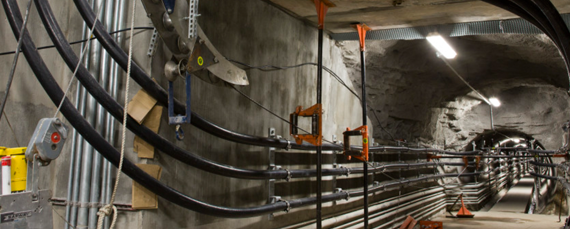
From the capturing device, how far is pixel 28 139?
2.89 m

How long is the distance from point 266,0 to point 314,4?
1.47 ft

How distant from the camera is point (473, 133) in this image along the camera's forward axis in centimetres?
1188

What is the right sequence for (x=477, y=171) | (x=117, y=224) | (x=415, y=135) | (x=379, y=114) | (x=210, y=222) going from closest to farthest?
(x=117, y=224) < (x=210, y=222) < (x=379, y=114) < (x=415, y=135) < (x=477, y=171)

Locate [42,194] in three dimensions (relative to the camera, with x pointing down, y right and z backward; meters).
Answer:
(0.40, -1.22, -2.23)

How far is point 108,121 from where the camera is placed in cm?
272

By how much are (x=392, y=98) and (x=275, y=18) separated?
158 inches

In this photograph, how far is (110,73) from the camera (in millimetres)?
2755

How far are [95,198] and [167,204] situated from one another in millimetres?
430

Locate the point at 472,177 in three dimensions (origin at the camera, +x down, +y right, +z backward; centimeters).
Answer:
(164, 489, -1173)

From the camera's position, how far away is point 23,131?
287 cm

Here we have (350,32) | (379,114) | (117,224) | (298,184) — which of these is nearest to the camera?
(117,224)

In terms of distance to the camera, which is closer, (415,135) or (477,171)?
(415,135)

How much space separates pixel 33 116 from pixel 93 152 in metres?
0.54

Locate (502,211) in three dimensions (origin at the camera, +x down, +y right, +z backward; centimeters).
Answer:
(248, 553, -1146)

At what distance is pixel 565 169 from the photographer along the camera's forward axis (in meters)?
6.37

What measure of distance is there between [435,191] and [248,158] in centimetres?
693

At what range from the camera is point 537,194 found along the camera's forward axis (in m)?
14.2

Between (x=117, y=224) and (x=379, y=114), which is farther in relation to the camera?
(x=379, y=114)

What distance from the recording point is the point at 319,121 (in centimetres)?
385

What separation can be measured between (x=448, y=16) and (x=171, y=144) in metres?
3.18

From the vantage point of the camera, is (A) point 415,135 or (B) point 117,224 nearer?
(B) point 117,224

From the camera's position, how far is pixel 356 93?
19.8 ft
